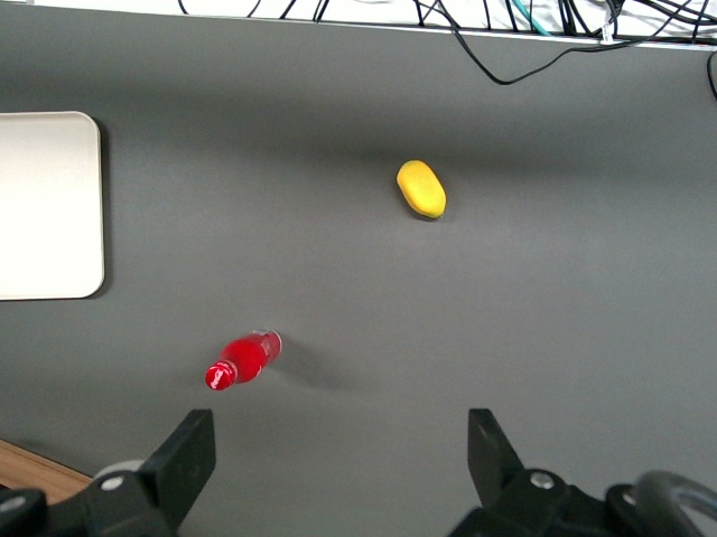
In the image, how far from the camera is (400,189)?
0.623 m

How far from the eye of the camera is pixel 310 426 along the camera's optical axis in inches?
25.58

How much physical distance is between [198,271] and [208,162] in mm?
155

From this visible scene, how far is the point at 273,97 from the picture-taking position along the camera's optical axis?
0.626 m

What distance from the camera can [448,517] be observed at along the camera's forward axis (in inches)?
26.52

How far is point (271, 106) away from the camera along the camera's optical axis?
0.626m

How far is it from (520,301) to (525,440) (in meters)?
0.208

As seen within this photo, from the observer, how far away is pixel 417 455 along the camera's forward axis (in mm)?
650

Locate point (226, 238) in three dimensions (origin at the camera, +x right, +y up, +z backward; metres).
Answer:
(-0.198, 0.038, -0.635)

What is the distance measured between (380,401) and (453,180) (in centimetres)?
33.4

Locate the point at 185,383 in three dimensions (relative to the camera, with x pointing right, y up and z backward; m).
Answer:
(-0.262, -0.172, -0.651)

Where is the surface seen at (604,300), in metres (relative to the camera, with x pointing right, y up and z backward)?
(0.336, -0.050, -0.628)

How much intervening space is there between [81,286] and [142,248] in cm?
10.3

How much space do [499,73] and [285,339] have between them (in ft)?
1.580

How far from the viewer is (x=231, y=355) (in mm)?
517

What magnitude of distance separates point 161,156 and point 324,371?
385 mm

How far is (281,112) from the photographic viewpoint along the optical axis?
626mm

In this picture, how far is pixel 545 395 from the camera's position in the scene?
64.2 centimetres
